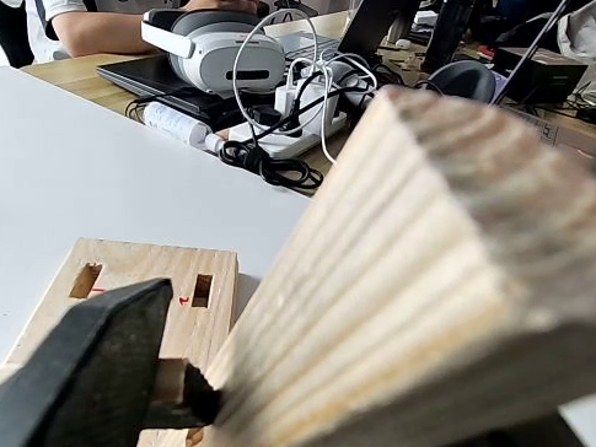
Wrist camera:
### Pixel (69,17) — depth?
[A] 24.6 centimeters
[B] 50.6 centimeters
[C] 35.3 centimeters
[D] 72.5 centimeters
D

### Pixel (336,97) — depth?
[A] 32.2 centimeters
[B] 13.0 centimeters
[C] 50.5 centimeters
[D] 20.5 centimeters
C

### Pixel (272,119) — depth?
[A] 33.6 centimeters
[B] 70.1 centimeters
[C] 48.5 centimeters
C

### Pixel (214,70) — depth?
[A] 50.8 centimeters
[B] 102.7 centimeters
A

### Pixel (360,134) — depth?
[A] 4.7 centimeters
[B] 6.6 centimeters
B

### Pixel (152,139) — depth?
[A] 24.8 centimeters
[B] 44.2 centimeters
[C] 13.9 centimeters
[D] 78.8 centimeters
B

